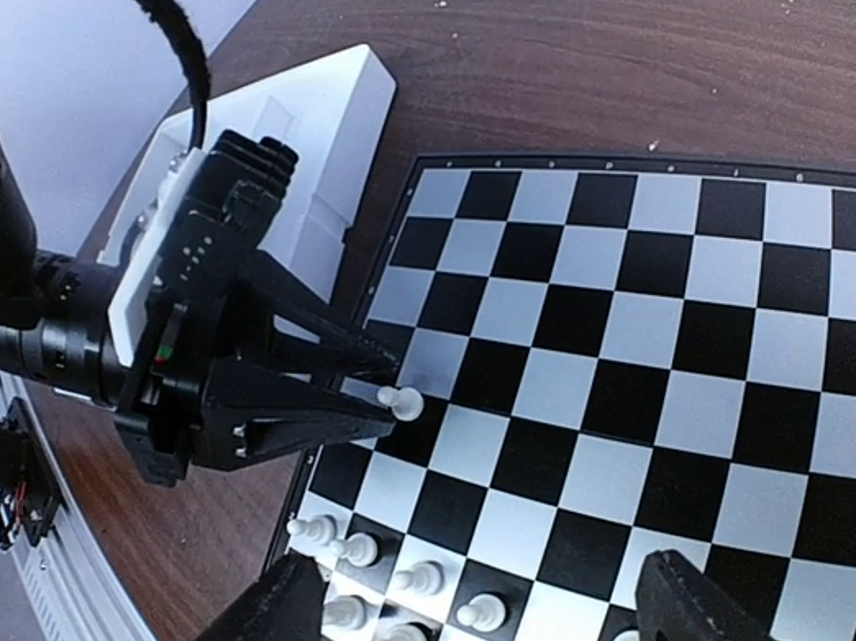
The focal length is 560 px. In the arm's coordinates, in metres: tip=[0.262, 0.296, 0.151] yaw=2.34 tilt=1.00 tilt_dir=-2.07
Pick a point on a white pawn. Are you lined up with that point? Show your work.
White pawn: at (482, 613)
Spot straight below the gripper: (616, 574)
Gap right in the image ≈ -0.054 m
Gap up in the image ≈ -0.014 m
Image right, in the arm's axes = (cos(yaw), sin(yaw)) = (cos(2.34), sin(2.34)) = (-0.696, 0.718)
Image up, in the arm's axes = (-sin(yaw), cos(yaw)) = (-0.718, -0.696)
Move = gap right · image right + gap up · image up = -0.054 · (-0.696, 0.718) + (-0.014) · (-0.718, -0.696) = (0.048, -0.029) m
Goal = tip + move = (0.262, 0.296) + (0.048, -0.029) = (0.310, 0.267) m
Distance to move = √(0.048² + (-0.029)²) = 0.056 m
Lined up (within 0.02 m)? 0.056 ≥ 0.02, so no
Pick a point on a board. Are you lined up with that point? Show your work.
Board: at (664, 354)
Spot straight below the gripper: (616, 574)
Gap right in the image ≈ 0.029 m
Gap up in the image ≈ 0.086 m
Image right, in the arm's axes = (cos(yaw), sin(yaw)) = (cos(2.34), sin(2.34)) = (-0.696, 0.718)
Image up, in the arm's axes = (-sin(yaw), cos(yaw)) = (-0.718, -0.696)
Move = gap right · image right + gap up · image up = 0.029 · (-0.696, 0.718) + 0.086 · (-0.718, -0.696) = (-0.082, -0.039) m
Goal = tip + move = (0.262, 0.296) + (-0.082, -0.039) = (0.180, 0.257) m
Distance to move = √((-0.082)² + (-0.039)²) = 0.091 m
Lined up (within 0.02 m)? 0.091 ≥ 0.02, so no
